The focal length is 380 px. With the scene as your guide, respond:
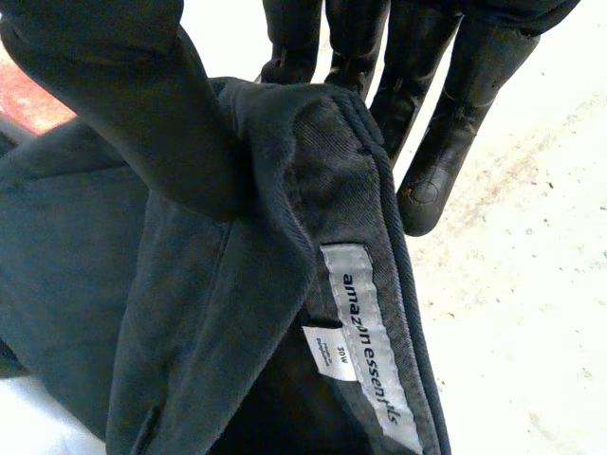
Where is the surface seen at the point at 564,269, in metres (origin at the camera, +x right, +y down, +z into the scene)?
(0.407, 0.070, 0.569)

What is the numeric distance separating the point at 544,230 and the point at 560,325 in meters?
0.146

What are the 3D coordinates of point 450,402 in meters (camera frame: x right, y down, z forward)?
(0.258, 0.305, 0.635)

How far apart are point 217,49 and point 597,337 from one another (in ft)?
3.212

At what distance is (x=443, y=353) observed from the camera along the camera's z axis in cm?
64.9

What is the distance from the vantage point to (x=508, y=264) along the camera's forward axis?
2.001 feet

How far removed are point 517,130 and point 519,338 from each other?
34.3 cm

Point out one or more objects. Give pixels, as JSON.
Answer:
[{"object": "white label", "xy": [375, 342]}, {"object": "waistband", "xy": [313, 153]}]

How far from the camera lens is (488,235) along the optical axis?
630mm

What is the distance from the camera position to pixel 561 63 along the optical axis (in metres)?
0.599

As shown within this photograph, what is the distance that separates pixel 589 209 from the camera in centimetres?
56.0

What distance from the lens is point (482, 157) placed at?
0.648m

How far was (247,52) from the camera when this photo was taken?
91.2 centimetres

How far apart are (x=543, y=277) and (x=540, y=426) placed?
22.6cm

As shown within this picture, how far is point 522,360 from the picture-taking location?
0.586 meters
